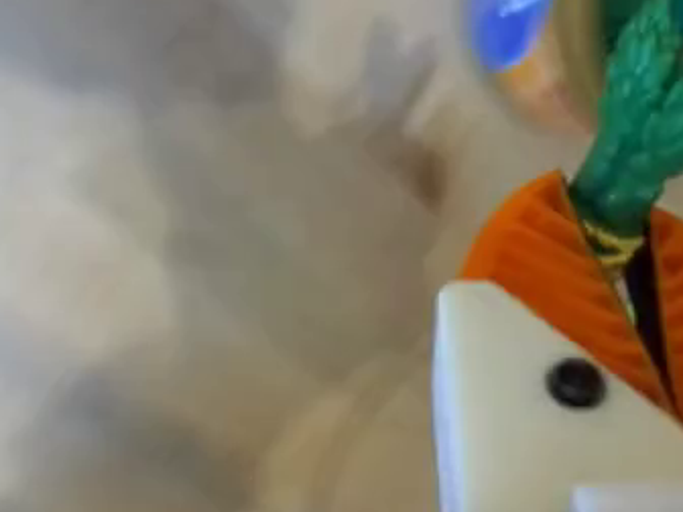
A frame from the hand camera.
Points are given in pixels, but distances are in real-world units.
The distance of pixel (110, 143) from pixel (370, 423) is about 7 inches.
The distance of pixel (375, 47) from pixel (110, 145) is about 5 inches.
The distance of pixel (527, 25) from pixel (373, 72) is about 3 inches.
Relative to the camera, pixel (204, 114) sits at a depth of 12 inches.
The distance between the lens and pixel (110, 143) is 12 inches.
